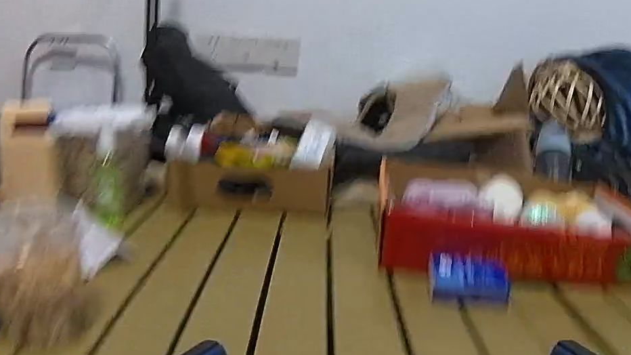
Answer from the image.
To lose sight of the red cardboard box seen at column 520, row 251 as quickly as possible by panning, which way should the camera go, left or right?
left
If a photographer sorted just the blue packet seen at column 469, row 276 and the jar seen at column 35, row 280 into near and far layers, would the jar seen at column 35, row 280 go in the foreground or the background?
the foreground
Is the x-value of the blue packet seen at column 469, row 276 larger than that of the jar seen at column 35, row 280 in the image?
yes
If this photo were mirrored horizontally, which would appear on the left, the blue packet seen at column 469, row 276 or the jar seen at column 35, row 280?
the blue packet
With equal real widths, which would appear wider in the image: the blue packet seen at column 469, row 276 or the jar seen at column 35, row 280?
the jar
